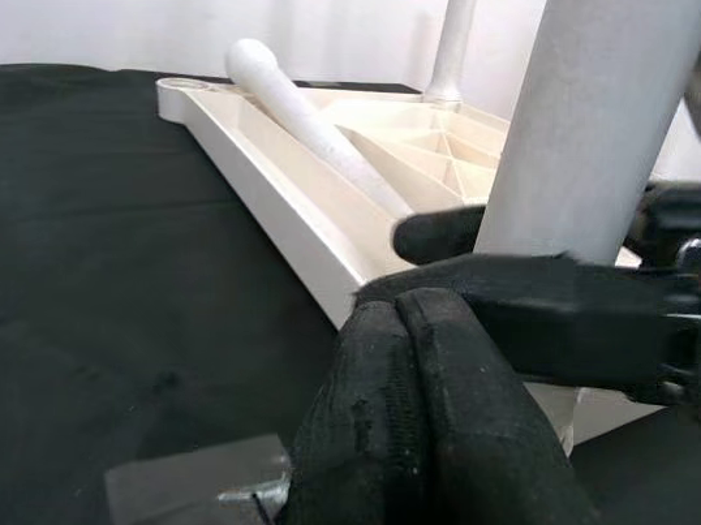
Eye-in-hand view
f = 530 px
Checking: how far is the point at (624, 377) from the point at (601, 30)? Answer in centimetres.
About 7.8 centimetres.
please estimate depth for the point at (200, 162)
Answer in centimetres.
About 44.1 centimetres from the camera.
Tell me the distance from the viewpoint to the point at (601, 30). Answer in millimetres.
118 millimetres or so.
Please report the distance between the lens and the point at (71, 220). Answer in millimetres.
It's about 339 millimetres away.
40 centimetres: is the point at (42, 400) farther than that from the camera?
Nope
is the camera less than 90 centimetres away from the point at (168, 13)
Yep
